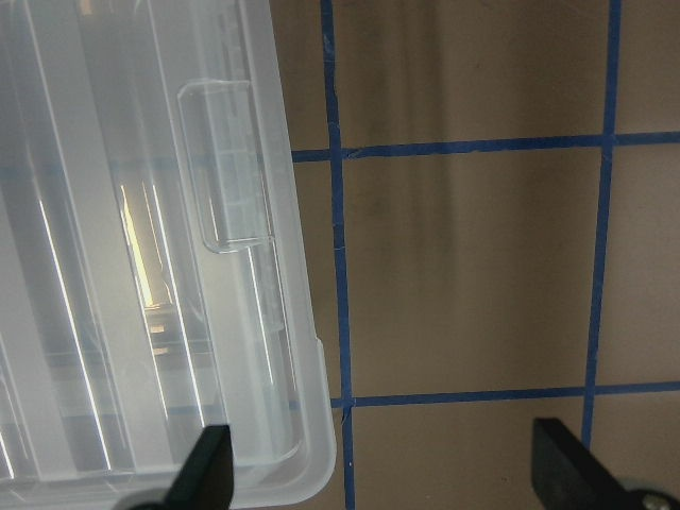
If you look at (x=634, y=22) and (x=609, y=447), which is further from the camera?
(x=609, y=447)

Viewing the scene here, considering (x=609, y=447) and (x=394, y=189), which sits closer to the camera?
(x=394, y=189)

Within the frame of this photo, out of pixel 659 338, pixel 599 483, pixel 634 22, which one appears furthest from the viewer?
pixel 659 338

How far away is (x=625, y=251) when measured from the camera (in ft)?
1.473

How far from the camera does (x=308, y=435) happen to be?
0.298m

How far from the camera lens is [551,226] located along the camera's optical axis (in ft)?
1.455

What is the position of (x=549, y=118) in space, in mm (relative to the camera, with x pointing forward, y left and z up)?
(422, -178, 117)

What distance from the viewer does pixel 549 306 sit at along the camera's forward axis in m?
0.461

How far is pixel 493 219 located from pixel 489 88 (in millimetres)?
112

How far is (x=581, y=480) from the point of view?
0.375ft

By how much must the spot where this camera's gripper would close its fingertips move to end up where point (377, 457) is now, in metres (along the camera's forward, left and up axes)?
(0.337, -0.024, -0.146)

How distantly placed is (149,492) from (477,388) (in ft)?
0.986

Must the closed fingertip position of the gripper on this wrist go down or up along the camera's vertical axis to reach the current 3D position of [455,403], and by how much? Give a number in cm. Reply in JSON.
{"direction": "down", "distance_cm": 8.7}

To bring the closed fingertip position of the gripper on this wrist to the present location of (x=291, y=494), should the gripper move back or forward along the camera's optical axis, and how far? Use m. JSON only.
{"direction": "forward", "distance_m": 0.140}

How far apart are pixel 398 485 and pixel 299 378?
27.2 centimetres

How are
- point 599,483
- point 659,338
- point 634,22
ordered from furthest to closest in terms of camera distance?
point 659,338 → point 634,22 → point 599,483

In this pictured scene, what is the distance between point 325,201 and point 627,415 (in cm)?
36.5

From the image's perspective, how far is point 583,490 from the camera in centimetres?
11.4

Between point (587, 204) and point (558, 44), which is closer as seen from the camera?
point (558, 44)

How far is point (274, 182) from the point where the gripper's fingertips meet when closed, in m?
0.156

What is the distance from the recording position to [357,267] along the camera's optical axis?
451mm

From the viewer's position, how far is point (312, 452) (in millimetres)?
298

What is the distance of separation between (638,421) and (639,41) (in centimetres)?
35.5

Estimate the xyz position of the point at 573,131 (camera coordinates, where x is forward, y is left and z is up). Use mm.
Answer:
(425, -199, 107)

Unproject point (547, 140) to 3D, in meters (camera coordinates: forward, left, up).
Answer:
(0.427, -0.177, 0.099)

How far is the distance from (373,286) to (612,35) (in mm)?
291

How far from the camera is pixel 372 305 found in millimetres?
460
